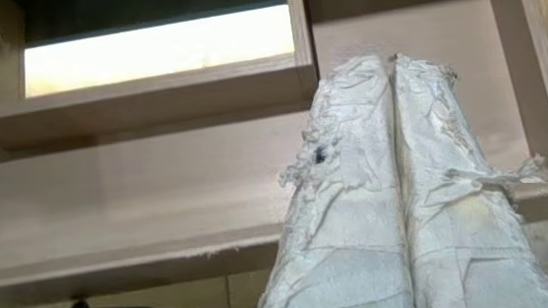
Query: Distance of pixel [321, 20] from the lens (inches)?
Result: about 33.9 inches
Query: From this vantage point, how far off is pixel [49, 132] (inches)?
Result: about 32.8 inches
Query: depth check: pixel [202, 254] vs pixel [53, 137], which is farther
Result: pixel [53, 137]
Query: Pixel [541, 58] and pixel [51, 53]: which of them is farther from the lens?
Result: pixel [51, 53]
